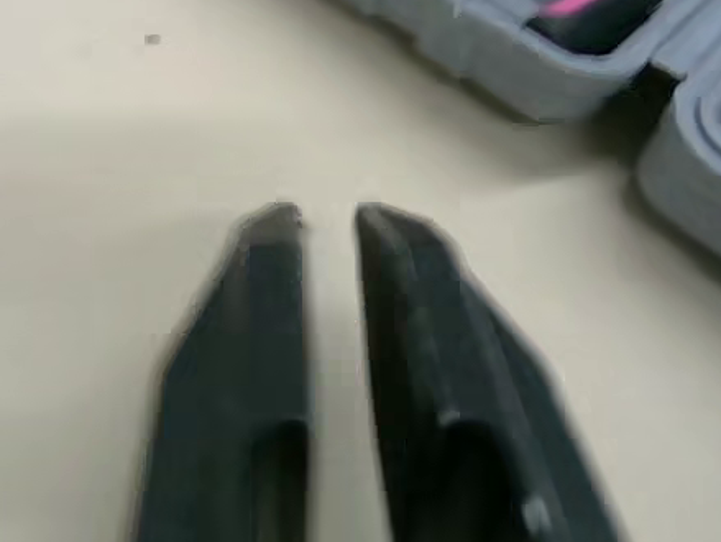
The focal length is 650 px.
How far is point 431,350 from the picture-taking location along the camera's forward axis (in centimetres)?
6.6

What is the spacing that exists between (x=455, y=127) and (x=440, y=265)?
0.230ft

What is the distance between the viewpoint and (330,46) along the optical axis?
0.480 ft

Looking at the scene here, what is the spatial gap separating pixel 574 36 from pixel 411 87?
0.112 ft

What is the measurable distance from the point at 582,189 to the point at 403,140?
0.037 m

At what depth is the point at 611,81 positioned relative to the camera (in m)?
0.127

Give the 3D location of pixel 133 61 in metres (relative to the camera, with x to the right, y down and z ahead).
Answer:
(-0.050, -0.047, 0.139)

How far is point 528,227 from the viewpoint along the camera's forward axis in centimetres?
12.7

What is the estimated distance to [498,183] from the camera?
0.132 meters

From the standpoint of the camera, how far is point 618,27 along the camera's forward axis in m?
0.138

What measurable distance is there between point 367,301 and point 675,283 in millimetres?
68

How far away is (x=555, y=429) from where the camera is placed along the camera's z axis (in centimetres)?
6.5

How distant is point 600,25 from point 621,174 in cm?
3.1

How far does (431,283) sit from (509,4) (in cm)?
10.5

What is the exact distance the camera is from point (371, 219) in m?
0.090

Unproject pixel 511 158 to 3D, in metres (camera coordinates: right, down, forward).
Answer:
(0.031, -0.023, 0.135)

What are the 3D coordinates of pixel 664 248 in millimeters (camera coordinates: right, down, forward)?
(58, -4, 129)

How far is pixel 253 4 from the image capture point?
5.94 inches
